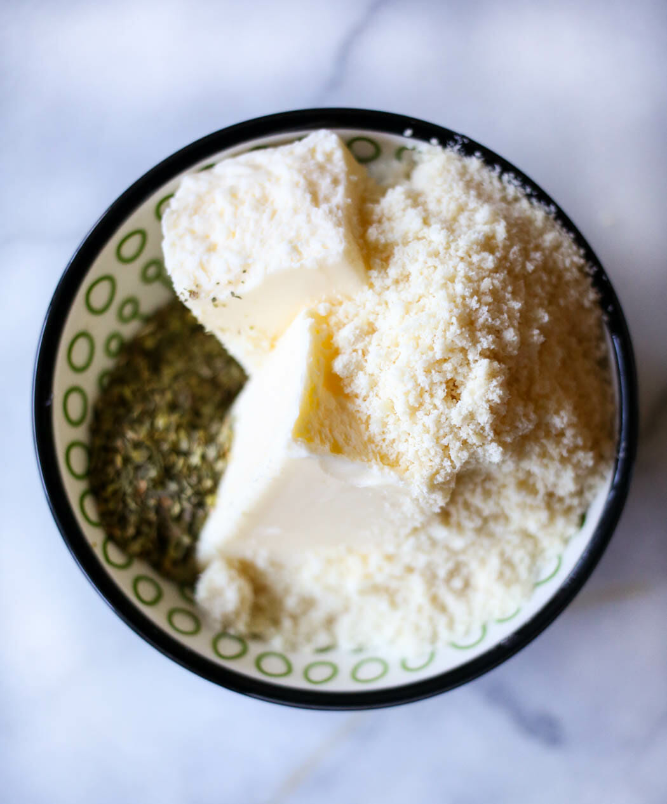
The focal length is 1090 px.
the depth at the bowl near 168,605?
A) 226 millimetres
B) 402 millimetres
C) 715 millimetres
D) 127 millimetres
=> A)
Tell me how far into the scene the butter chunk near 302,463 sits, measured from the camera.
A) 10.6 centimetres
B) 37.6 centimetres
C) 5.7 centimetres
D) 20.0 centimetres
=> D)
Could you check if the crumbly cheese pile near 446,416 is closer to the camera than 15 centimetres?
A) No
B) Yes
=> A)
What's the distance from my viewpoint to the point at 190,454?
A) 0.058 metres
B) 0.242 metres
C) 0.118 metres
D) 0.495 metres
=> B)
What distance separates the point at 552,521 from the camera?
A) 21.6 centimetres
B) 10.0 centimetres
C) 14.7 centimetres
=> A)
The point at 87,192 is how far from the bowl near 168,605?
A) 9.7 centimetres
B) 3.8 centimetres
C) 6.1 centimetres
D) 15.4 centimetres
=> A)
